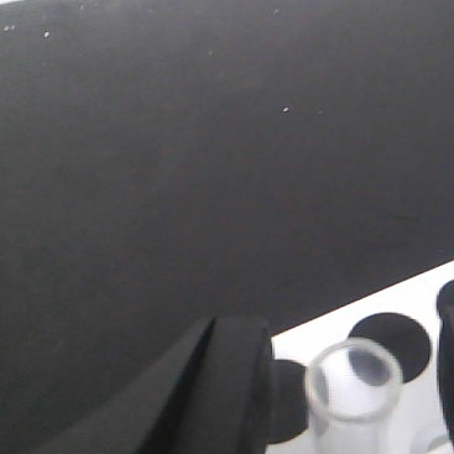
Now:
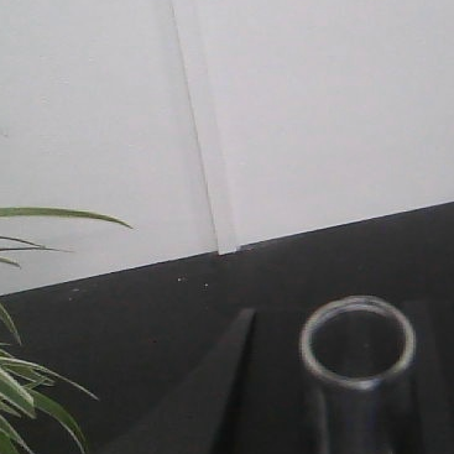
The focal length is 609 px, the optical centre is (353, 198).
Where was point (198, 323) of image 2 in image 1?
[29, 87]
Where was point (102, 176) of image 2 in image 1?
out of view
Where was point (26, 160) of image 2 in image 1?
out of view
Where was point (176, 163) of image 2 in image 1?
out of view
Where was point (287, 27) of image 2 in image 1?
out of view
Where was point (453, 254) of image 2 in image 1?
out of view
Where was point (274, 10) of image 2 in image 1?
out of view
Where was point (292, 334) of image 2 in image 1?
on the gripper
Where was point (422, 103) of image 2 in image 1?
out of view
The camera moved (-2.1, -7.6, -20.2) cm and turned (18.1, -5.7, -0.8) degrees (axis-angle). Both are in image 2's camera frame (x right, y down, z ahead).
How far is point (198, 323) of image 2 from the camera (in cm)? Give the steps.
In image 1: (29, 87)
Lens distortion: small
Corrected for the turn = (29, 87) rotated by (-18.1, 5.7, 0.8) degrees = (106, 278)
Parallax in x = 106 - 198 = -92 px
Pixels from centre = 106 - 353 = -247 px
Depth = (focal length · move right - pixels from centre · move ahead) / parallax = (609 · (-2.1) - (-247) · (-20.2)) / (-92) = (-1278.9 - 4989.4) / (-92) = -6268.3 / (-92) = 68.1 cm
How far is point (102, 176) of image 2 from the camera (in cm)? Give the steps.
In image 1: out of view, so can't triangulate
Depth ≈ 75.4 cm
